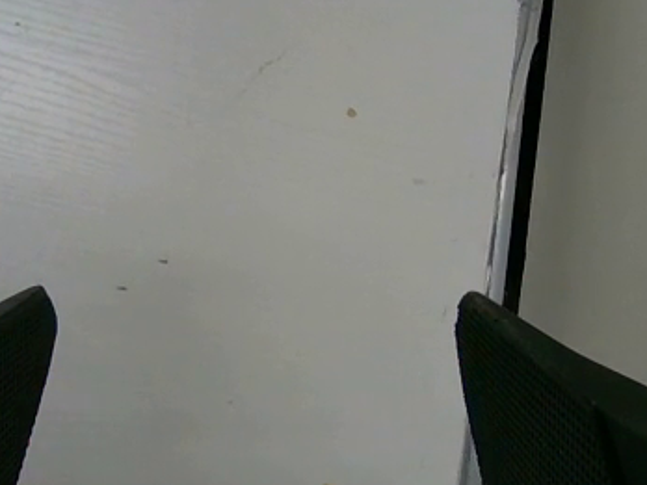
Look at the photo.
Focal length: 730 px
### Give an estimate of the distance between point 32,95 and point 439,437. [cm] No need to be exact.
26 cm.

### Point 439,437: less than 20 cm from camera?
Nope.

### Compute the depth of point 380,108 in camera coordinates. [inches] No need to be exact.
15 in.

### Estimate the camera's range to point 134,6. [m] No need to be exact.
0.33 m.

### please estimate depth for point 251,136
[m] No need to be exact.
0.35 m.

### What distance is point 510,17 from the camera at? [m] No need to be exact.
0.42 m.

